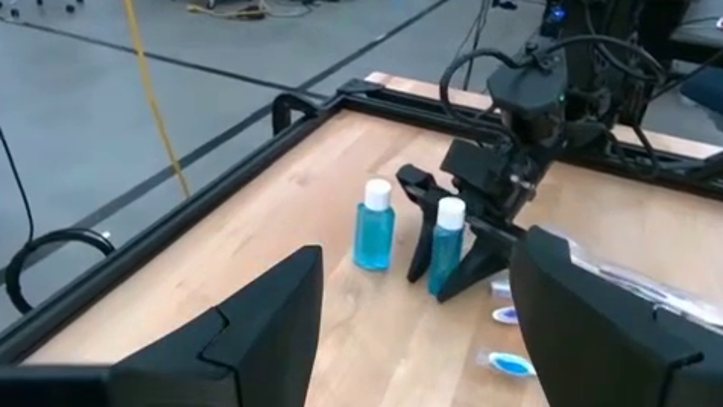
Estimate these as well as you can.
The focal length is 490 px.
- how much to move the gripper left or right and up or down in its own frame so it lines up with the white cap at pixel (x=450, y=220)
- 6.0 centimeters right, 13.0 centimeters down
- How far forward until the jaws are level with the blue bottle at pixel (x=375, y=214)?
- Approx. 30.3 centimeters
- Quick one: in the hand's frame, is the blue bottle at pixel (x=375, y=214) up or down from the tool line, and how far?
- 12.8 centimeters down
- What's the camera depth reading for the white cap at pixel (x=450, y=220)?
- Approx. 43.1 centimeters
